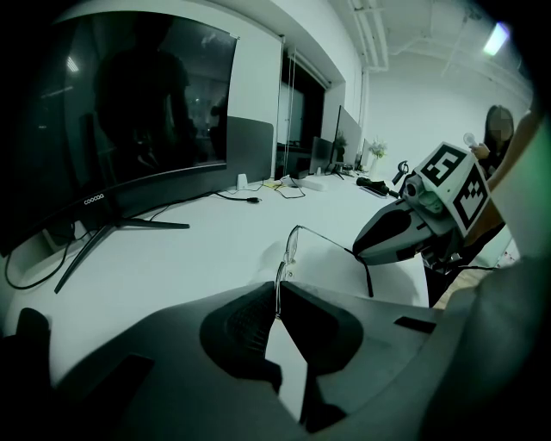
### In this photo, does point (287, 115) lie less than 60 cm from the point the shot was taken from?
No.

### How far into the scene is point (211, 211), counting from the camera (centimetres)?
Roughly 32.8 cm.

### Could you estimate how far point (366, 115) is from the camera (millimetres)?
Roughly 1858 mm.

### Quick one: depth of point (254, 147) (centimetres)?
Roughly 46.1 cm.

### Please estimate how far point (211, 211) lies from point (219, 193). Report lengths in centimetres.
Roughly 13.6 cm.

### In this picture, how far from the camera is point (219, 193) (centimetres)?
Roughly 43.9 cm.

